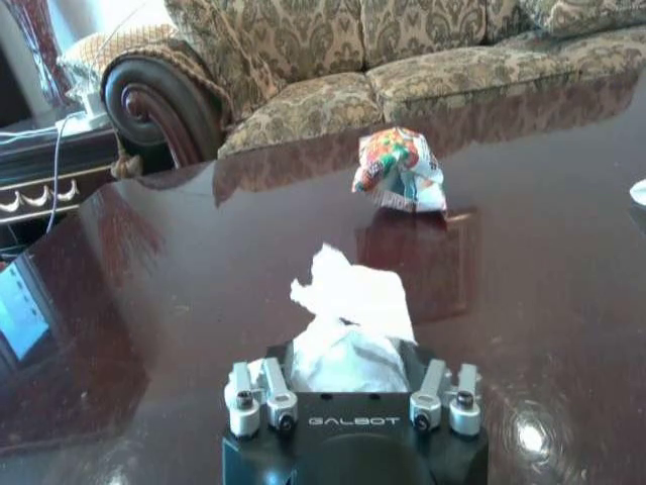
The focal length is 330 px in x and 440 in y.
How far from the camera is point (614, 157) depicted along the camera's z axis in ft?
1.188

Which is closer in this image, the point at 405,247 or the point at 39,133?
the point at 405,247

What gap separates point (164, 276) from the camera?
1.132ft

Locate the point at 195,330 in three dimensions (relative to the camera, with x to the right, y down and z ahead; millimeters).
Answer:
(-109, 52, 273)

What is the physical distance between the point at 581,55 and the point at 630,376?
3.645 feet

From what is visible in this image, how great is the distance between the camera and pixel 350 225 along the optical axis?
356 mm

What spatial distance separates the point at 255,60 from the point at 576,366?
1.237m

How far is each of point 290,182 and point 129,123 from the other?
2.655 ft

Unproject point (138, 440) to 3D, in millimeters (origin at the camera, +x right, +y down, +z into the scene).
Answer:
(-119, 91, 207)

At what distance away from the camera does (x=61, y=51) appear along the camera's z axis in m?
1.663

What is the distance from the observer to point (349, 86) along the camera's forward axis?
3.801ft

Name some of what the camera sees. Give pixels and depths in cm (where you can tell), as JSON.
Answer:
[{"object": "wrapper", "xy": [400, 172], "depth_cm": 34.4}, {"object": "wad", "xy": [348, 323]}]

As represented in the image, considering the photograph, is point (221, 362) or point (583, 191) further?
point (583, 191)

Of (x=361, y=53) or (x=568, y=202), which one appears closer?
(x=568, y=202)

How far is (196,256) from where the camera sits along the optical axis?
36.5 centimetres

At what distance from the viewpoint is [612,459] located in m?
0.154

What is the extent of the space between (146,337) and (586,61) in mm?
1228

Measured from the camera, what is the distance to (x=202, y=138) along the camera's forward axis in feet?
3.436
